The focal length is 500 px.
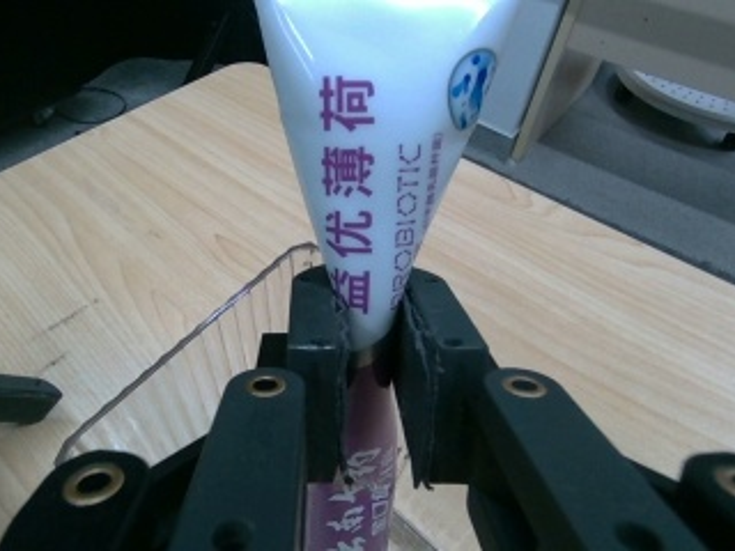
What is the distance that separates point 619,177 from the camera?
1391mm

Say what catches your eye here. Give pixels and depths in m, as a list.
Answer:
- white tube (375,148): 0.070 m

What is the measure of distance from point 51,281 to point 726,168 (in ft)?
5.553

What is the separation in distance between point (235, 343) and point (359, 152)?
9.2 centimetres

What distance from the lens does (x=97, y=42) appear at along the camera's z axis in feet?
4.257

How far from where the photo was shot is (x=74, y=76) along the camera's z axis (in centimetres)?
130.1

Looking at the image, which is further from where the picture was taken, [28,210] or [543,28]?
[543,28]

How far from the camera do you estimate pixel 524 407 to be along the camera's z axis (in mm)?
66

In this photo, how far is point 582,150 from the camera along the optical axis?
146.2cm

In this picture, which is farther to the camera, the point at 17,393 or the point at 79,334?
the point at 79,334

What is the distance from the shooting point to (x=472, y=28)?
0.067 m

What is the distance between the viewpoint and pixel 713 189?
1394 mm

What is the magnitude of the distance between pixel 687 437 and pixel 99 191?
1.212 ft

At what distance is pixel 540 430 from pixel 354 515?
5.7cm

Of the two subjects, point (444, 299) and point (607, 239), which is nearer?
point (444, 299)

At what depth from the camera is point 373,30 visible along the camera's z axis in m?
0.064

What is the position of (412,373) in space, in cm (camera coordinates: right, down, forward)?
(0.7, 1.6, 8.5)

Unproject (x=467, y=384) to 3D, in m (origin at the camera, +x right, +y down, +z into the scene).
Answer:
(0.015, 0.016, 0.076)
